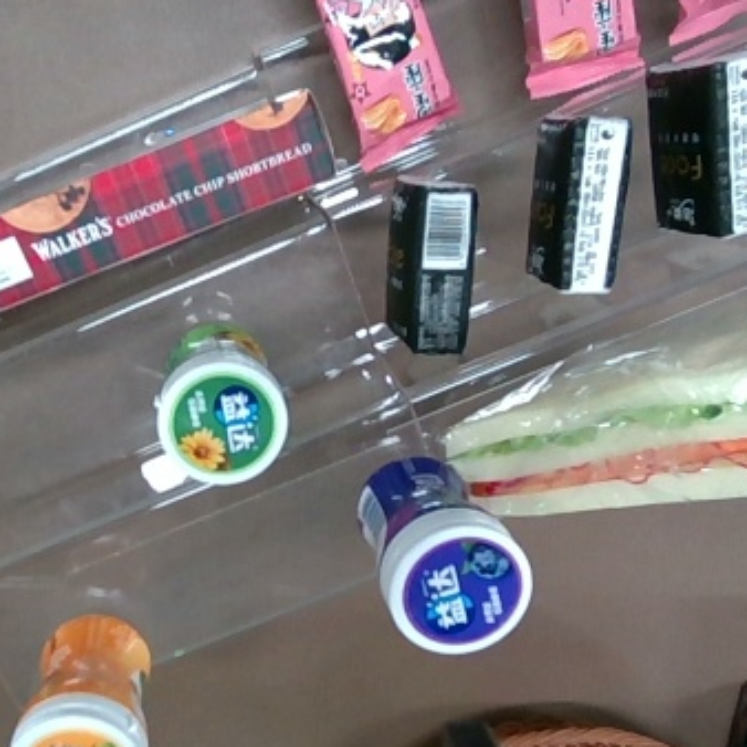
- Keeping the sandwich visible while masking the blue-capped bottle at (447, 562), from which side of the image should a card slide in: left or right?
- left
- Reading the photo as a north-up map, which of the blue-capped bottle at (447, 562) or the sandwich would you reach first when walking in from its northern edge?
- the sandwich
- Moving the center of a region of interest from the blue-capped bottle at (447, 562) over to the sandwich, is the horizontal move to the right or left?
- right
